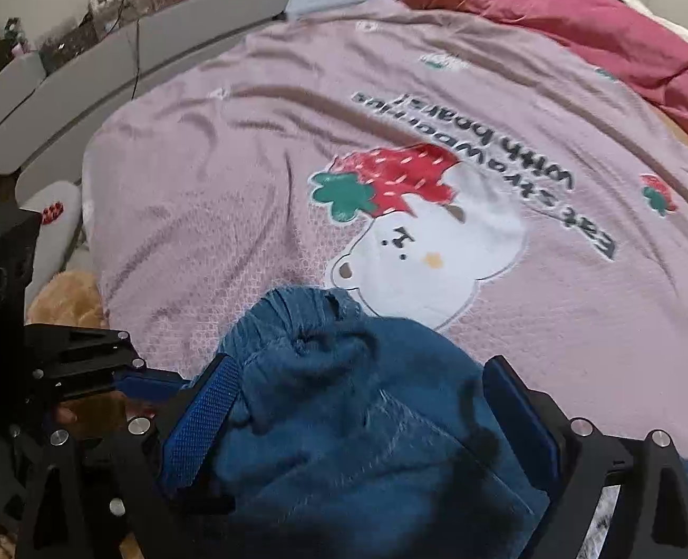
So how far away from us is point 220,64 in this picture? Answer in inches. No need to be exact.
It's about 15 in away.
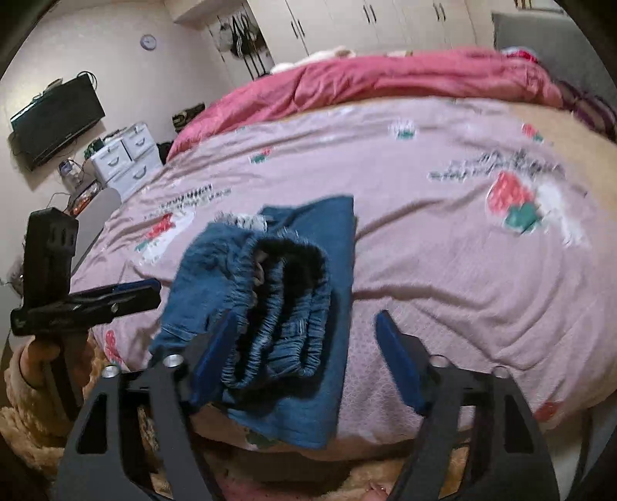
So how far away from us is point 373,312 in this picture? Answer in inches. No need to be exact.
It's about 7 in away.
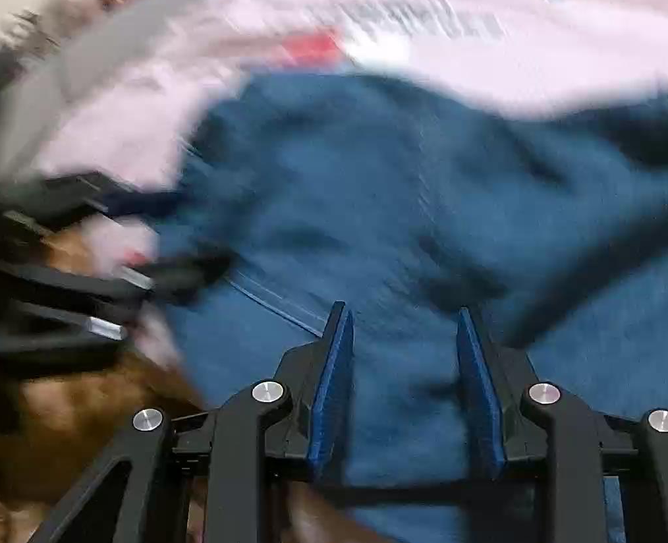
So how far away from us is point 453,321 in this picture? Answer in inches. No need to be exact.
It's about 5 in away.
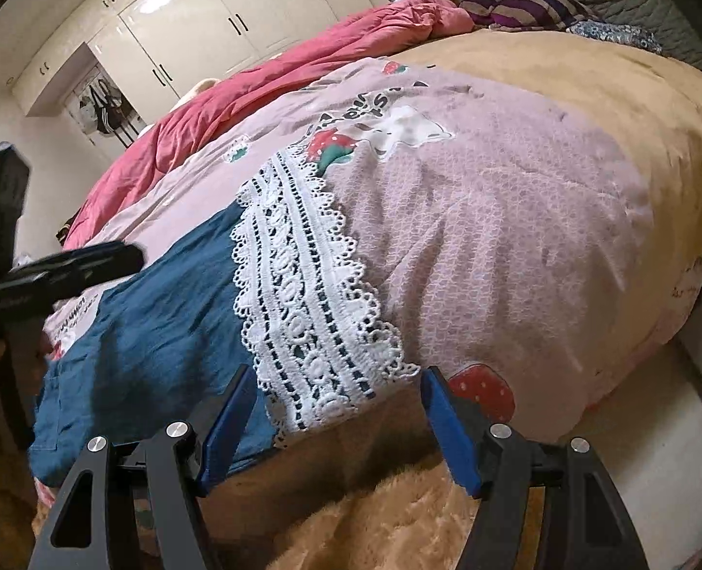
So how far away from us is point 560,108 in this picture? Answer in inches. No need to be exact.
It's about 6 in away.
